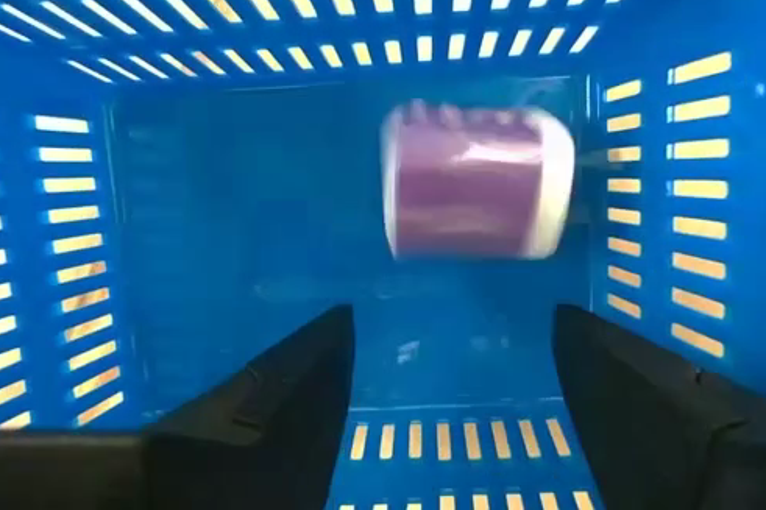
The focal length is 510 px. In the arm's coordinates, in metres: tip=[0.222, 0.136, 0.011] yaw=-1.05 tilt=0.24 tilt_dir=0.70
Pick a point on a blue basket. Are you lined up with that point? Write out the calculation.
Blue basket: at (719, 183)
Spot straight below the gripper: (454, 295)
Error right in the picture ≈ 0.044 m
Error up in the picture ≈ 0.030 m
Picture right, in the arm's axes = (cos(yaw), sin(yaw)) = (cos(-1.05), sin(-1.05)) = (0.498, -0.867)
Picture up, in the arm's axes = (-sin(yaw), cos(yaw)) = (0.867, 0.498)
Move = error right * picture right + error up * picture up = 0.044 * (0.498, -0.867) + 0.030 * (0.867, 0.498) = (0.048, -0.023) m
Target = tip + move = (0.222, 0.136) + (0.048, -0.023) = (0.270, 0.113) m
Distance to move = sqrt(0.048^2 + (-0.023)^2) = 0.053 m
Lined up (within 0.02 m)? 0.053 >= 0.02, so no
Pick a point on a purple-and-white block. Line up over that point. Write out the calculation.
Purple-and-white block: at (473, 183)
Spot straight below the gripper: (454, 295)
Error right in the picture ≈ 0.002 m
Error up in the picture ≈ 0.030 m
Picture right, in the arm's axes = (cos(yaw), sin(yaw)) = (cos(-1.05), sin(-1.05)) = (0.498, -0.867)
Picture up, in the arm's axes = (-sin(yaw), cos(yaw)) = (0.867, 0.498)
Move = error right * picture right + error up * picture up = 0.002 * (0.498, -0.867) + 0.030 * (0.867, 0.498) = (0.027, 0.013) m
Target = tip + move = (0.222, 0.136) + (0.027, 0.013) = (0.249, 0.149) m
Distance to move = sqrt(0.027^2 + 0.013^2) = 0.030 m
Lined up to begin with (within 0.02 m)? 0.030 >= 0.02, so no
